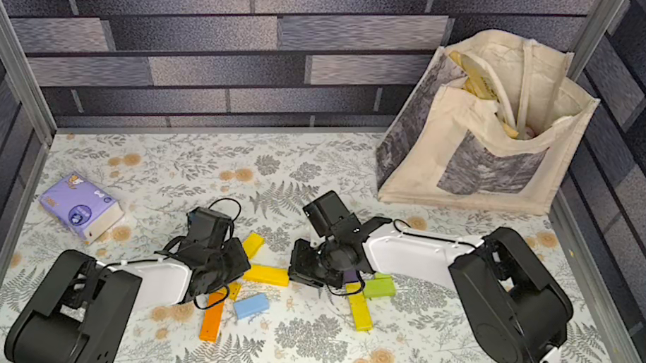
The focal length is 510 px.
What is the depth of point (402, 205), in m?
1.096
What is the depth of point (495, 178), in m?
0.946
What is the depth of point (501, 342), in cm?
54.1
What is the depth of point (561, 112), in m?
0.947
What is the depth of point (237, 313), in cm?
93.9
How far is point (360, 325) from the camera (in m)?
0.924
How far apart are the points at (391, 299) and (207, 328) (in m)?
0.344
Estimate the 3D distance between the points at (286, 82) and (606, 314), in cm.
79.8
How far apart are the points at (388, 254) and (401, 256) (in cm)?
2.5
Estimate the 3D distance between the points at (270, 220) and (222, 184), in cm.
14.5
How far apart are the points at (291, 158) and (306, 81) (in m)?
0.182
